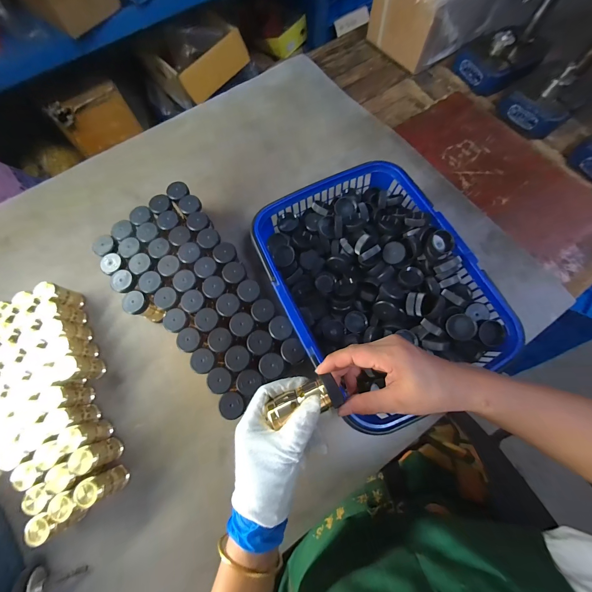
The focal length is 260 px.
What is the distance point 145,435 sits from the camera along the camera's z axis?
392 millimetres

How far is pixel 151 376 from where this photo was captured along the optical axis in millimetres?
419

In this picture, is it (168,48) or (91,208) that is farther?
(168,48)

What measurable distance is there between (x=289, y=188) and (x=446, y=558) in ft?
1.774

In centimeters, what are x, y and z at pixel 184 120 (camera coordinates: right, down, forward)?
(-23.4, -36.6, 55.3)

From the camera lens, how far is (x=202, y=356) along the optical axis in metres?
0.357

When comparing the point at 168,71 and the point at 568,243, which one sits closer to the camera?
the point at 568,243

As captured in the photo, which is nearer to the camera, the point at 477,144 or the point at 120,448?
the point at 120,448

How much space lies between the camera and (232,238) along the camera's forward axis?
1.601 ft

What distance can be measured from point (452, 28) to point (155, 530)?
1056mm

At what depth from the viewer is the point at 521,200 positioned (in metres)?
0.492

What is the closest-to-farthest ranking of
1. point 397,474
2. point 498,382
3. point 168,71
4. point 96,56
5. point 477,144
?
point 498,382 → point 397,474 → point 477,144 → point 96,56 → point 168,71

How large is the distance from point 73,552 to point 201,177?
0.614 meters

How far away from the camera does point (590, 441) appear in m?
0.234

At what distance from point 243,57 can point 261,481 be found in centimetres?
142.1

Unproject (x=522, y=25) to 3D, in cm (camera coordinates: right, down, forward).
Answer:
(49.8, -59.6, 58.2)

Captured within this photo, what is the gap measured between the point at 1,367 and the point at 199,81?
1.132 m

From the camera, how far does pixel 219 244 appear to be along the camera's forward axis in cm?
40.5

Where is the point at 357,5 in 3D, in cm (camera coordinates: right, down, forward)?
(25.5, -120.3, 109.8)

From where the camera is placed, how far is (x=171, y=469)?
0.383 meters

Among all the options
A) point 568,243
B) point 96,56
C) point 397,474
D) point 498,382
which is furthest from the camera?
point 96,56

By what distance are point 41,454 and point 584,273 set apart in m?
0.875

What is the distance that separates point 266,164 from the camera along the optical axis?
21.06 inches
